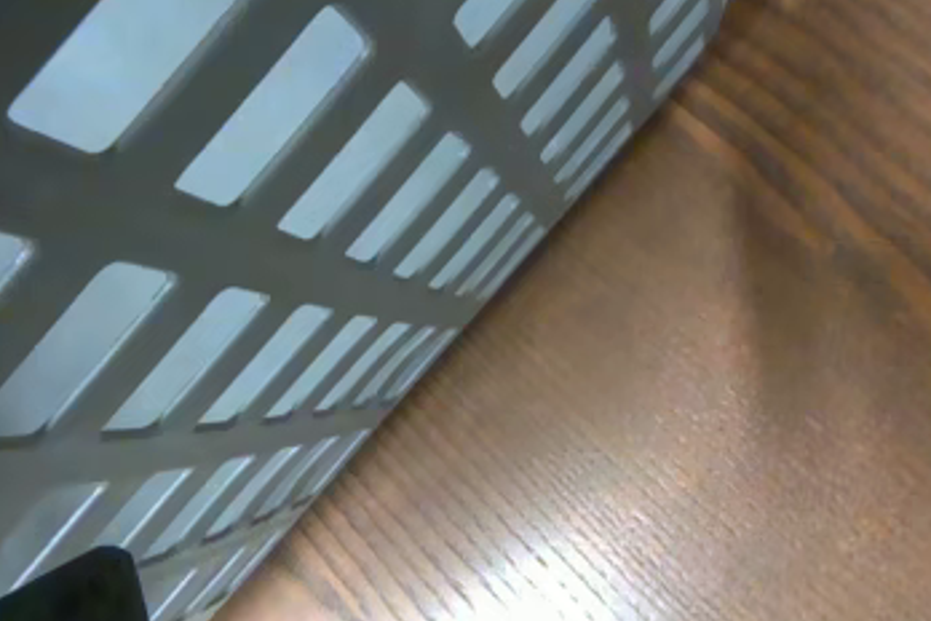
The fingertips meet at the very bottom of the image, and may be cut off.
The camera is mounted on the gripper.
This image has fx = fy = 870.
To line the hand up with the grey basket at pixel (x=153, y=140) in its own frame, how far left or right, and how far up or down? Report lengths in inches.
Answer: You'd move 1.5 inches to the left and 1.9 inches up.
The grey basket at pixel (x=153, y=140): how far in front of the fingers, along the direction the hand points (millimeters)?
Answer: It's 10 millimeters.
